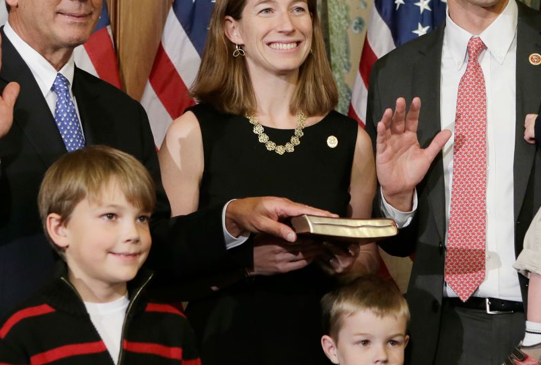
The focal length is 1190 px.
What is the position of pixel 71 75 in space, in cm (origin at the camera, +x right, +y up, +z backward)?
(-56, 30, -338)

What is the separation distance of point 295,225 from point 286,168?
43 centimetres

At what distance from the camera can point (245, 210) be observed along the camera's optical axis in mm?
3073

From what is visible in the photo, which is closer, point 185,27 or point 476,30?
point 476,30

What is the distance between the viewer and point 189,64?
4.76 meters

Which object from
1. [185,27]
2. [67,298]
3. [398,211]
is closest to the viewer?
[67,298]

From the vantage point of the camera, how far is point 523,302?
3233 millimetres

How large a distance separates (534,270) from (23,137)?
4.54 feet

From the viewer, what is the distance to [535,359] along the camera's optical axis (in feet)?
9.90

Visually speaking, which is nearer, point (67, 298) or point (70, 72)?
point (67, 298)

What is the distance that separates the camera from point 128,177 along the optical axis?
289cm

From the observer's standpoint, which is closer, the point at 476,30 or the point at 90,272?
the point at 90,272

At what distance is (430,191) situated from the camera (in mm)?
3361

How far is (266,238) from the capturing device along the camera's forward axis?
315cm

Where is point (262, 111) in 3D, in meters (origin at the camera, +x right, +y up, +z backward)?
(-0.02, 0.21, -3.49)

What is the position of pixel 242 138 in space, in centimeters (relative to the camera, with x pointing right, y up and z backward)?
(-8, 13, -340)

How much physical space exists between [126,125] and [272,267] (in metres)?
0.60

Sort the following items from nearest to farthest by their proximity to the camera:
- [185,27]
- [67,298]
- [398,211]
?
[67,298] → [398,211] → [185,27]

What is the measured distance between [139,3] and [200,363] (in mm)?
2317

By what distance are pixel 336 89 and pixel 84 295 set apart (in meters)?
1.09

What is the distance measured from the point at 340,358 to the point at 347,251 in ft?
0.95

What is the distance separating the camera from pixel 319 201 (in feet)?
11.0

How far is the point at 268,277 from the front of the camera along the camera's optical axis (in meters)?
3.34
